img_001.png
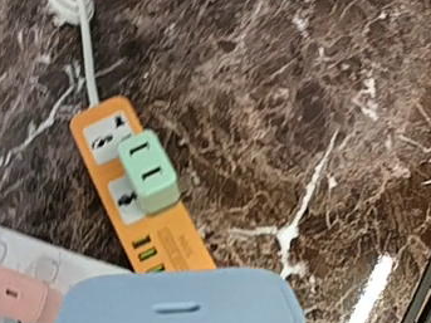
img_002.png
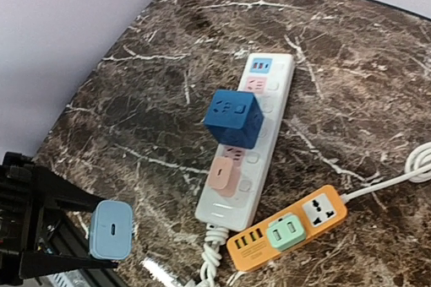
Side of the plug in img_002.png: right.
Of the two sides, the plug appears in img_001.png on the left.
